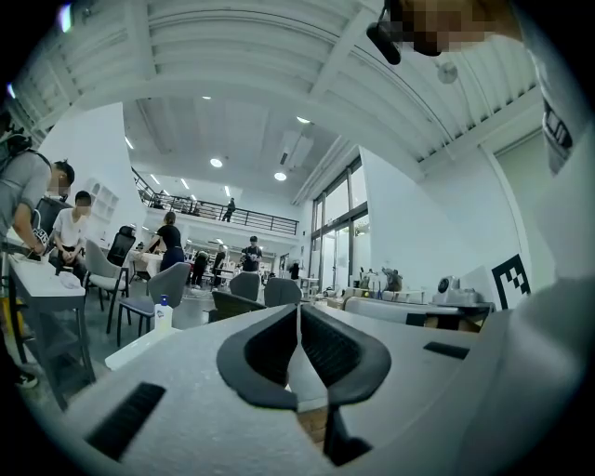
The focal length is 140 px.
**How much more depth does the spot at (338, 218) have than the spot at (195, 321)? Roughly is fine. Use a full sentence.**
Depth-wise, the spot at (338, 218) exceeds the spot at (195, 321) by 278 cm.

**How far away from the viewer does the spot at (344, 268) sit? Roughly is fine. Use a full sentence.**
The z-distance from the camera to the spot at (344, 268) is 375 cm.

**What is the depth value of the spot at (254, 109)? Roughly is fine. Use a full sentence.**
The range from the camera to the spot at (254, 109) is 342 cm.

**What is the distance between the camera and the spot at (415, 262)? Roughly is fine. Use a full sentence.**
Looking through the camera, the spot at (415, 262) is about 174 cm away.

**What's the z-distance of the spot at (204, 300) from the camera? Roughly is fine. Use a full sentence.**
The distance between the camera and the spot at (204, 300) comes out to 253 cm.

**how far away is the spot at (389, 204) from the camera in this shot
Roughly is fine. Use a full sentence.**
The spot at (389, 204) lies at roughly 235 cm from the camera.

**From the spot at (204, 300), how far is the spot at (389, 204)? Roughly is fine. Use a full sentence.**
The distance of the spot at (204, 300) from the spot at (389, 204) is about 424 cm.

